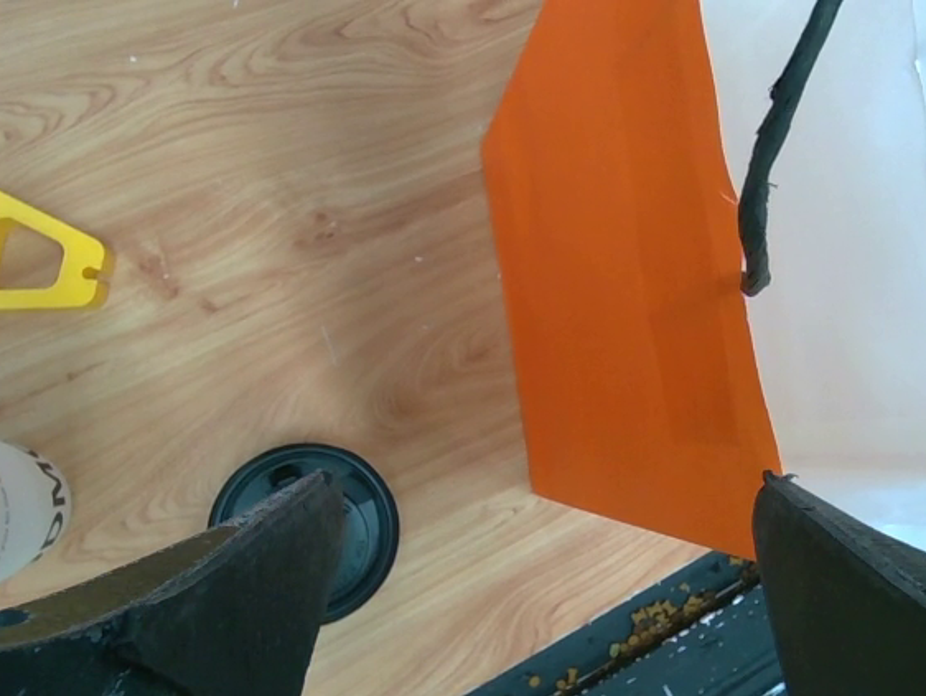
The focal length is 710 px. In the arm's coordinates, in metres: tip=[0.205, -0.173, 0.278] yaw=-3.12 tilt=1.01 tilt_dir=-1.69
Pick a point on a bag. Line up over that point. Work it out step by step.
Bag: at (908, 363)
Spot straight below the gripper: (444, 479)
Gap right in the picture ≈ 0.129 m
Gap up in the picture ≈ 0.040 m
Picture right, in the arm's axes = (cos(yaw), sin(yaw)) = (cos(-3.12), sin(-3.12)) = (-1.000, -0.022)
Picture up, in the arm's axes = (-sin(yaw), cos(yaw)) = (0.022, -1.000)
Move = gap right * picture right + gap up * picture up = 0.129 * (-1.000, -0.022) + 0.040 * (0.022, -1.000) = (-0.128, -0.043) m
Target = tip + move = (0.205, -0.173) + (-0.128, -0.043) = (0.077, -0.216) m
Length of the move = sqrt((-0.128)^2 + (-0.043)^2) = 0.135 m
Lined up before moving (within 0.02 m)? 0.135 >= 0.02, so no
